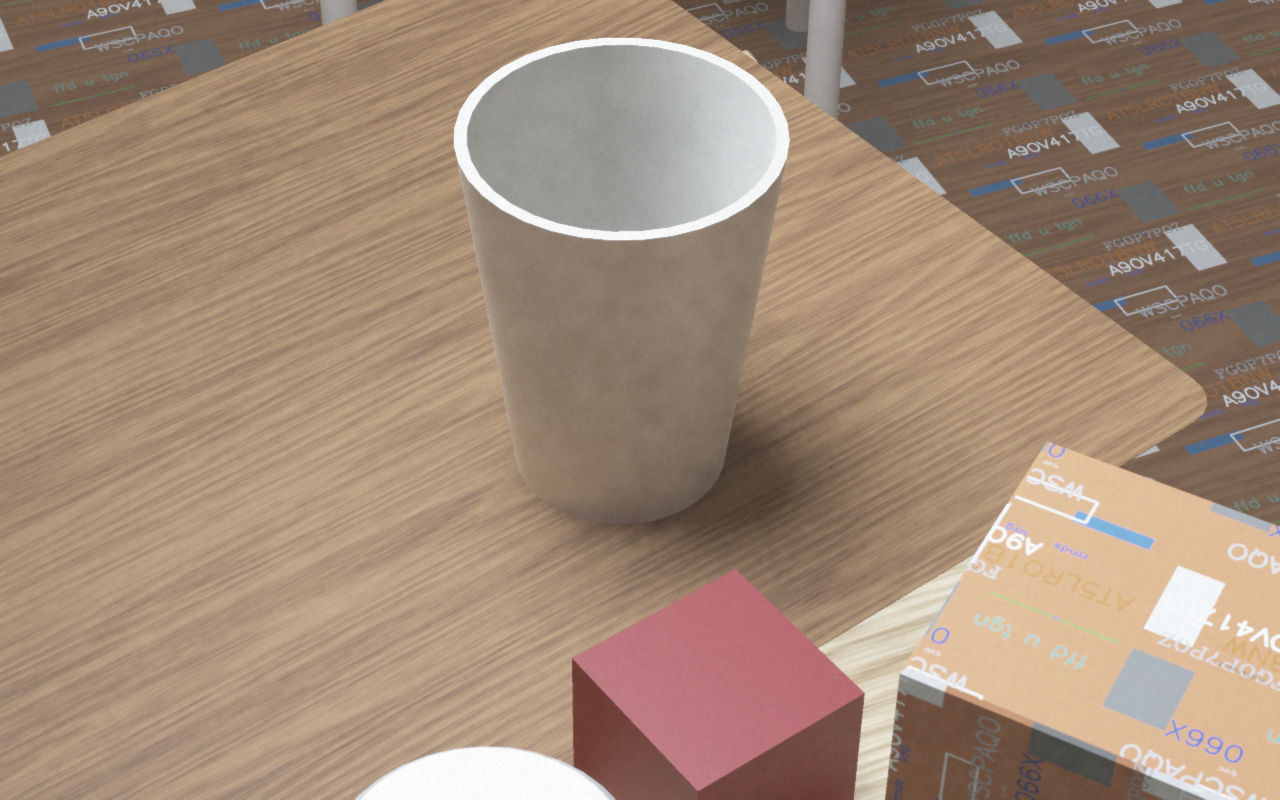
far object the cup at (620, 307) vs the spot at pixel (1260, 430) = spot at pixel (1260, 430)
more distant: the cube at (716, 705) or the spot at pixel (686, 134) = spot at pixel (686, 134)
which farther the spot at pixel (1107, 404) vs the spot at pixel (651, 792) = spot at pixel (1107, 404)
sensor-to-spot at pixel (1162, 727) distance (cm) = 40.5
